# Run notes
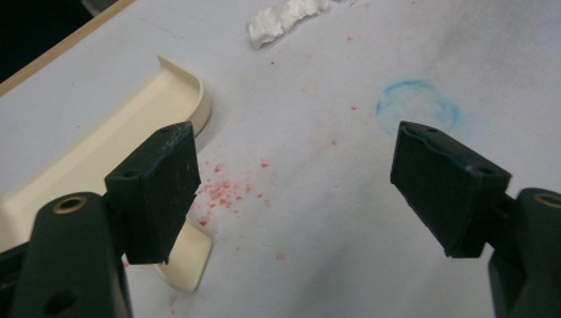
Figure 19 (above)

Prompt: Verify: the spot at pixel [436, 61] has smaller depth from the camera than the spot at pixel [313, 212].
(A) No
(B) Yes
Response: A

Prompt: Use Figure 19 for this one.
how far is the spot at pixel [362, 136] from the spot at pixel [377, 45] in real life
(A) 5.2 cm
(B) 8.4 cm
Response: B

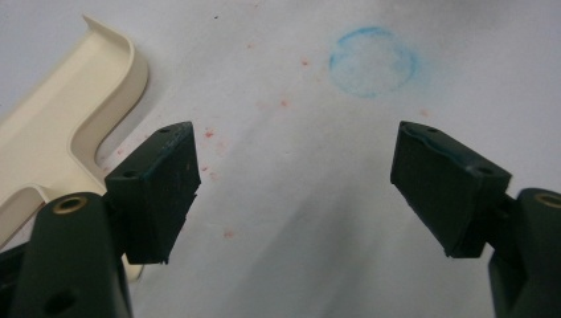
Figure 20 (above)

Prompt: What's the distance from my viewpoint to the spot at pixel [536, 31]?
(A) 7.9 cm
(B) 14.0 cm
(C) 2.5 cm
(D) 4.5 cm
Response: B

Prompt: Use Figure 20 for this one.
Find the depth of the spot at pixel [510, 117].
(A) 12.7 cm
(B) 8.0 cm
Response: A

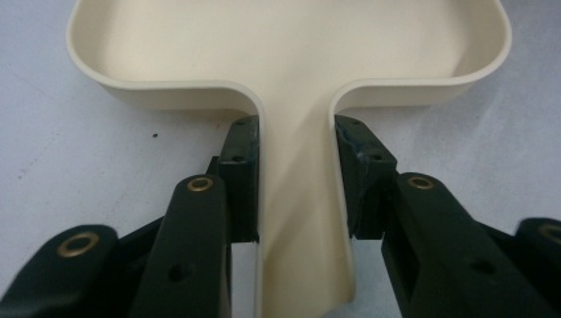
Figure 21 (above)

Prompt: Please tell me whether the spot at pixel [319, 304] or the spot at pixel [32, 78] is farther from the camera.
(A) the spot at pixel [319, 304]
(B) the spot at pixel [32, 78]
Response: B

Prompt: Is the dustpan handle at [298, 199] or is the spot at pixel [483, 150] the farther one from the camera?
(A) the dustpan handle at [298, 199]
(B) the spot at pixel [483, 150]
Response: B

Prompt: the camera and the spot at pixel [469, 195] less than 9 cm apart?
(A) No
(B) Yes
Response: A

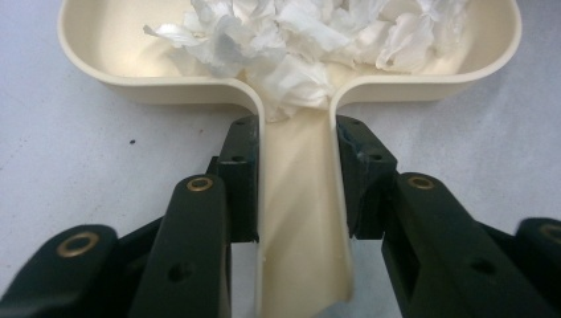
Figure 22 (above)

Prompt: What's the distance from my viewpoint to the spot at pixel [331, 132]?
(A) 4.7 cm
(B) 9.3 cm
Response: B

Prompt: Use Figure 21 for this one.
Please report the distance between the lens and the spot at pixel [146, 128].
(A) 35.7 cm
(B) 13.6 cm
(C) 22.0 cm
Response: B

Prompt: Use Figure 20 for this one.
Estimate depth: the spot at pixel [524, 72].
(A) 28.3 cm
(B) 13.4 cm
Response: B

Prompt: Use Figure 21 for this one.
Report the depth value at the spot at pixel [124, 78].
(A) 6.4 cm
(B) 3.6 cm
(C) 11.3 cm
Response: C

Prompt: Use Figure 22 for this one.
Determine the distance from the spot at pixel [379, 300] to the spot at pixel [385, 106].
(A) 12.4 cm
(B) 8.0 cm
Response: B

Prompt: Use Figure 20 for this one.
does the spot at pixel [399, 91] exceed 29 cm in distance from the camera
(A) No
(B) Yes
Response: A

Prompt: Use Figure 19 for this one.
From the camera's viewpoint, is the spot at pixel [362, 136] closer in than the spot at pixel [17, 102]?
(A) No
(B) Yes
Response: B

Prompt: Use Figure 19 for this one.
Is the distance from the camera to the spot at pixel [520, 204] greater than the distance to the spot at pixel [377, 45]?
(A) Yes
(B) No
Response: B

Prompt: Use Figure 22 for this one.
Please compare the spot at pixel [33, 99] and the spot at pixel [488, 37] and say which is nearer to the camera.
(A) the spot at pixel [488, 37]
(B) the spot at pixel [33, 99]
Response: A

